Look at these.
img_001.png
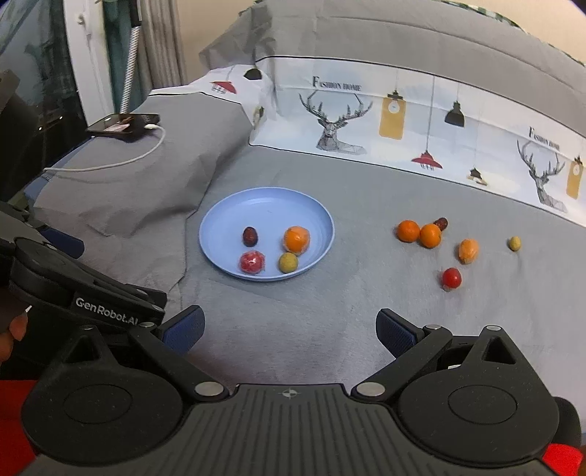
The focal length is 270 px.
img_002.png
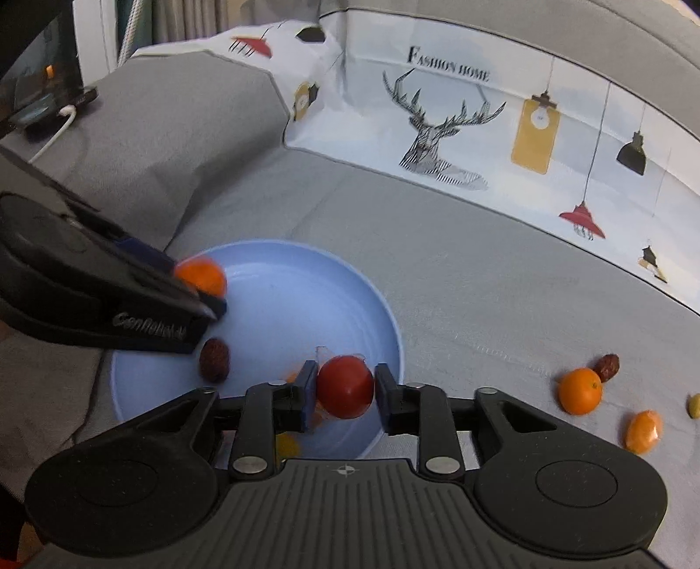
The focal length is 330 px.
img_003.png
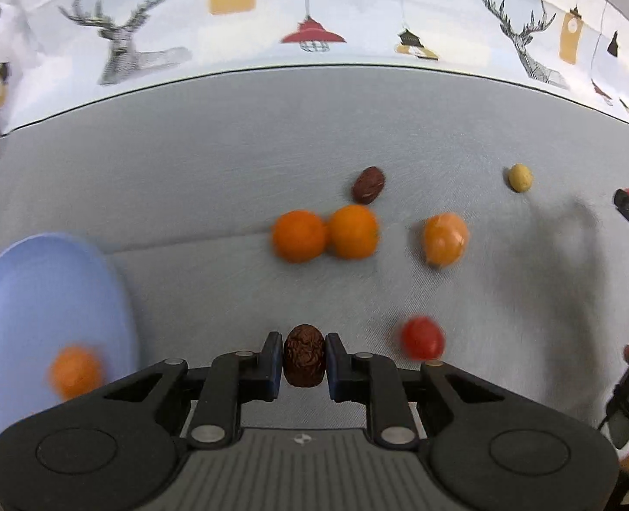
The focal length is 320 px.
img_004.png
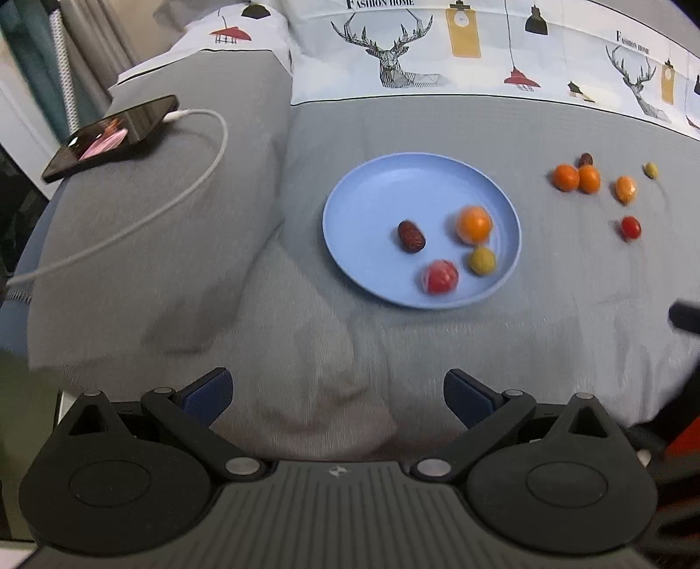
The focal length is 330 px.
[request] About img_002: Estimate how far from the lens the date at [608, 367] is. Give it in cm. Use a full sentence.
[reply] The camera is separated from the date at [608, 367] by 21.0 centimeters.
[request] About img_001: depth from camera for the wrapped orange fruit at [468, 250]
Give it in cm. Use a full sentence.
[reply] Looking through the camera, the wrapped orange fruit at [468, 250] is about 35.7 centimeters away.
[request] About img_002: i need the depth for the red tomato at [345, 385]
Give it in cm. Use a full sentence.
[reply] The red tomato at [345, 385] is at a depth of 12.4 centimeters.
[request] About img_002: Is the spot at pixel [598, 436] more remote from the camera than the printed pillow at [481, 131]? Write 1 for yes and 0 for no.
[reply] 0
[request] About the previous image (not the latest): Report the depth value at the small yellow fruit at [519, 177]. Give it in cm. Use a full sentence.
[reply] The distance from the camera to the small yellow fruit at [519, 177] is 25.9 centimeters.
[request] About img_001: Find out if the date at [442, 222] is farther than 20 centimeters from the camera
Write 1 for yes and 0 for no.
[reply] 1
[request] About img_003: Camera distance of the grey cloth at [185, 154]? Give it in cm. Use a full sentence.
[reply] From where the picture was taken, the grey cloth at [185, 154] is about 25.4 centimeters away.
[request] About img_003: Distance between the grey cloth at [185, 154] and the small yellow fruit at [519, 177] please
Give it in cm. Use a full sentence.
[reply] The 3D distance between the grey cloth at [185, 154] and the small yellow fruit at [519, 177] comes to 31.0 centimeters.
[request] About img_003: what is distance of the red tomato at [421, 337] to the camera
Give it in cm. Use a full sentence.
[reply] The range from the camera to the red tomato at [421, 337] is 18.5 centimeters.
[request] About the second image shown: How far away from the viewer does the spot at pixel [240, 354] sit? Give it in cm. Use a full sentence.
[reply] From the lens, the spot at pixel [240, 354] is about 21.3 centimeters away.
